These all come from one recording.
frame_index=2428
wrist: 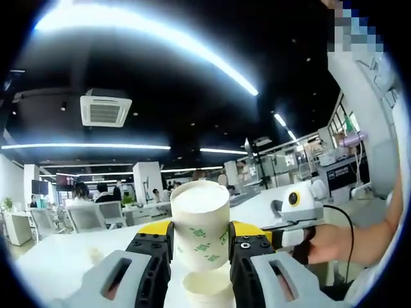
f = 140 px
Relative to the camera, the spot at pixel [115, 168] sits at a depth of 16 ft.
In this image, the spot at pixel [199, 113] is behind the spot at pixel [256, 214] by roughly 7 ft.
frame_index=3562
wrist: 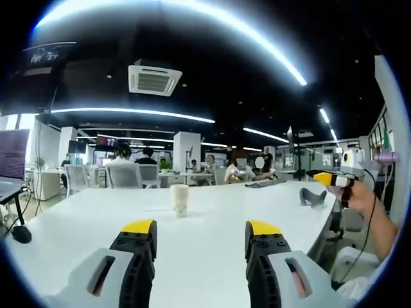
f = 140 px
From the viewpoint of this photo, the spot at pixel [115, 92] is 8 ft away.
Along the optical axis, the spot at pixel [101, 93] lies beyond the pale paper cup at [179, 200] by 6 ft.
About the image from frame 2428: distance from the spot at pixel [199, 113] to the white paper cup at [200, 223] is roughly 10 ft
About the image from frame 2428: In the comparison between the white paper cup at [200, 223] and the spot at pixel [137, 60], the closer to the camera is the white paper cup at [200, 223].
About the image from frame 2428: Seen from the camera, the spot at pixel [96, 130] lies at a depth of 8 ft.
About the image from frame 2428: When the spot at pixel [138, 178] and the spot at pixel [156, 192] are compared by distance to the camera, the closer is the spot at pixel [156, 192].
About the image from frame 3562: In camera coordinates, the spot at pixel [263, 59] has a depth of 5 ft.
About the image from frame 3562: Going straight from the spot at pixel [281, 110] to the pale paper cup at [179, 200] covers 13 ft.
